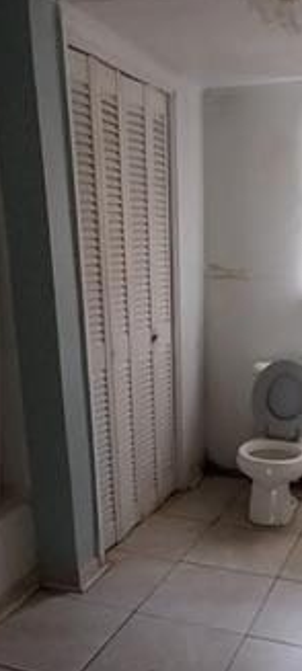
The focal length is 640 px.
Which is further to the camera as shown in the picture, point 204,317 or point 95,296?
point 204,317

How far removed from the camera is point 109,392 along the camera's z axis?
261 centimetres

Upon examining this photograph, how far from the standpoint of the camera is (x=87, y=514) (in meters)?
2.45

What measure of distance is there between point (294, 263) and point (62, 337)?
4.99ft

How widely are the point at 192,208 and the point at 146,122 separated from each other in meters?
0.57

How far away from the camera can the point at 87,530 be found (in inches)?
96.6

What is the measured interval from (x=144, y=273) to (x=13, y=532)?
48.6 inches

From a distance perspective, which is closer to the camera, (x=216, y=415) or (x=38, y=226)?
(x=38, y=226)

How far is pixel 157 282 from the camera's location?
3.03 metres

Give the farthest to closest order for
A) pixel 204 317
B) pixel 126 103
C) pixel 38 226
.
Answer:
pixel 204 317, pixel 126 103, pixel 38 226

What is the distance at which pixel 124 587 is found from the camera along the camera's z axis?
2428mm

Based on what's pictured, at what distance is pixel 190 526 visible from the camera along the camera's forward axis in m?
2.97

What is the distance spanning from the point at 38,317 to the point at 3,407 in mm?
441

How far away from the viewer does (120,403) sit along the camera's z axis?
8.88 feet

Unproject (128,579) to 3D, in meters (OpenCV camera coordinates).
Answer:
(-0.10, 1.01, 2.49)

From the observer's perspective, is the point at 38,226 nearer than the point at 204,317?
Yes

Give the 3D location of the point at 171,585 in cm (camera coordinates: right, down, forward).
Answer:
(8, 102, 243)

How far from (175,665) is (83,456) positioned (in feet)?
2.76

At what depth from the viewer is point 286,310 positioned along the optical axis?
132 inches

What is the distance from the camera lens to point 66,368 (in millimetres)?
2303

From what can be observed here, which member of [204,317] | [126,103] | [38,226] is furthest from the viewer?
[204,317]

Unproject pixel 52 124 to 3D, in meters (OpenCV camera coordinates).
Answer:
(-0.30, -0.65, 2.23)

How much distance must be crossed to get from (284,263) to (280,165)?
0.47 metres
